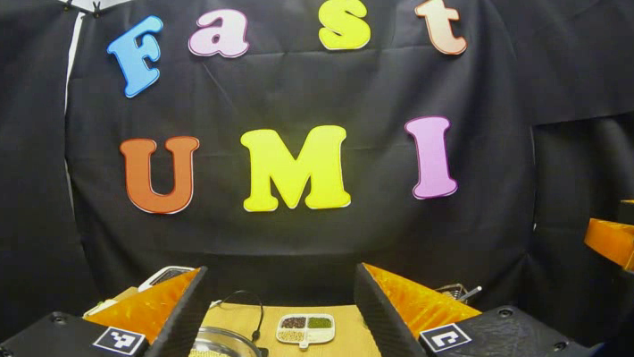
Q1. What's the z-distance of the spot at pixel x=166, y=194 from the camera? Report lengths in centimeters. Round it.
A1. 87 centimetres

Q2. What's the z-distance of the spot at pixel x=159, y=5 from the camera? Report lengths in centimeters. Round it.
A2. 78 centimetres

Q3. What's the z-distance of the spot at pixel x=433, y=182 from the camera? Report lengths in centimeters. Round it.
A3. 89 centimetres

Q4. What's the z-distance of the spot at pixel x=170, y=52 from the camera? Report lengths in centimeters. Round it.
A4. 81 centimetres

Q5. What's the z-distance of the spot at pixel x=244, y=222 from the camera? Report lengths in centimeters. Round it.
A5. 88 centimetres

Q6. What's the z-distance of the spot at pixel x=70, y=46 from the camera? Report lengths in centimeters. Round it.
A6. 75 centimetres

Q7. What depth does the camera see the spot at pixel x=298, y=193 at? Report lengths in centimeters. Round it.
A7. 89 centimetres

